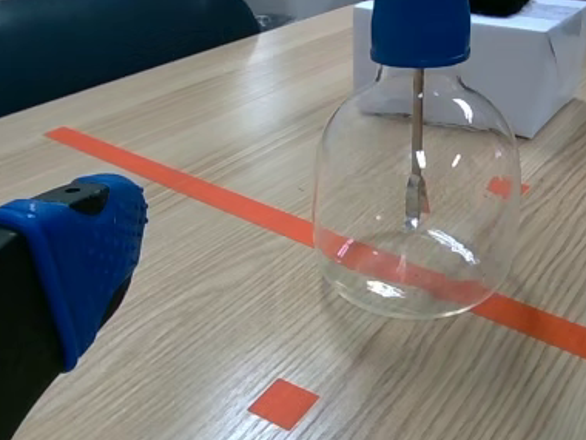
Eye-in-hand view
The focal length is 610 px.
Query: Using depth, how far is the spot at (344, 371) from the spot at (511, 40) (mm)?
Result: 270 mm
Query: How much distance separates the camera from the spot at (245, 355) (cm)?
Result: 25.4 cm
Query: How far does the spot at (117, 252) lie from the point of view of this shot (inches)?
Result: 4.1 in
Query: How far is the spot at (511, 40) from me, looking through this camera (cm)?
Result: 39.8 cm
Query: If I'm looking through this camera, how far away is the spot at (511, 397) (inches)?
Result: 8.9 in
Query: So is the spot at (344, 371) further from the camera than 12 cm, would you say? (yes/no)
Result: yes
